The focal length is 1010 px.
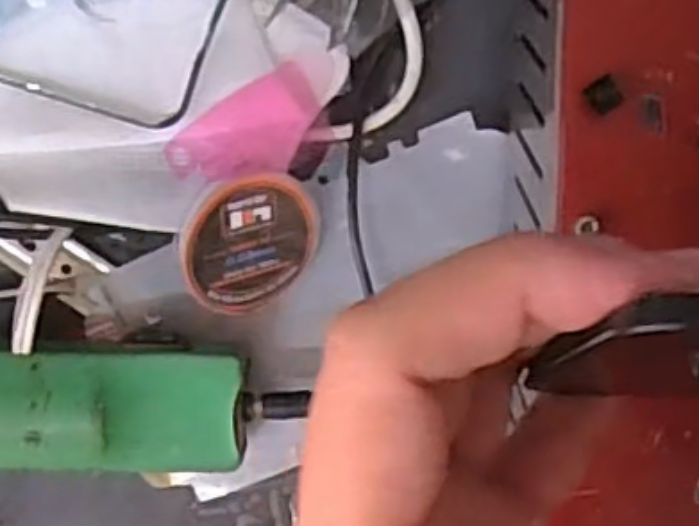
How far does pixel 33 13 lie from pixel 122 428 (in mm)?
130

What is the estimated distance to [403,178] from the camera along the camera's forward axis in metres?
0.34

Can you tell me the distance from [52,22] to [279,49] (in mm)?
71

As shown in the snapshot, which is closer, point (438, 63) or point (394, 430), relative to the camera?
point (394, 430)

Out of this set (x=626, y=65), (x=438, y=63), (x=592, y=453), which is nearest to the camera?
(x=592, y=453)

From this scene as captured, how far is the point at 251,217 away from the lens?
1.050ft

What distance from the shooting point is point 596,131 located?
275mm

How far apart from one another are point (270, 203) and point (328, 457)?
0.17m

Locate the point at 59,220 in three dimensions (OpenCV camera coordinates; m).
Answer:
(-0.087, -0.013, 0.301)

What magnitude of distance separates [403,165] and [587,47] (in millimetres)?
85

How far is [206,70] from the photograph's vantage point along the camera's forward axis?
1.011 ft

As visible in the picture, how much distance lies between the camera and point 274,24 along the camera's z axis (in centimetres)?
32.3

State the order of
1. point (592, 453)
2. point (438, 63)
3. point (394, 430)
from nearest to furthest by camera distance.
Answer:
1. point (394, 430)
2. point (592, 453)
3. point (438, 63)

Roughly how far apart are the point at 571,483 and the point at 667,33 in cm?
12.7

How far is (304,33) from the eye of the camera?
0.33 meters

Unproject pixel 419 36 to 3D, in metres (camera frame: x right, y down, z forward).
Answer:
(0.023, -0.075, 0.343)

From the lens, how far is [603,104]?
0.27 metres

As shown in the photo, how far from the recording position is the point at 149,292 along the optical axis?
34.1 centimetres

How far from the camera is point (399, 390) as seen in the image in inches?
6.06

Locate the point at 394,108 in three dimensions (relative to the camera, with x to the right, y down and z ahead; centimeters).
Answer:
(1.5, -5.2, 34.4)

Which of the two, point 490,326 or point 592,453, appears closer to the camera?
point 490,326

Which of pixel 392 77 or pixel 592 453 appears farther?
pixel 392 77

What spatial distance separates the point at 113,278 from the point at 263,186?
6.3 centimetres
